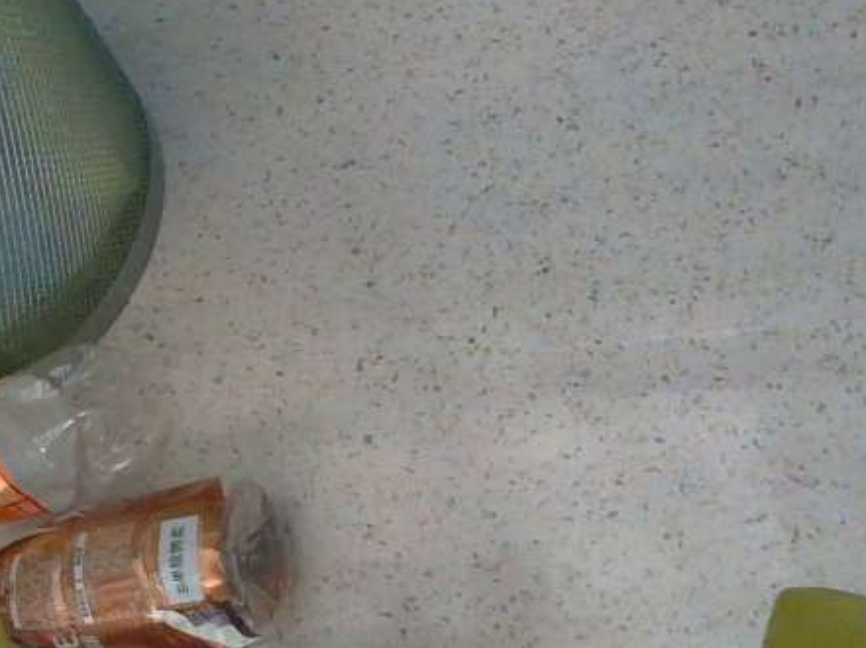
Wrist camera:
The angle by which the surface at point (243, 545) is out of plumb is 9°.
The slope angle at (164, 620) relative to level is 46°.
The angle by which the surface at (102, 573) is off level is 9°.
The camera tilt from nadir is 19°.
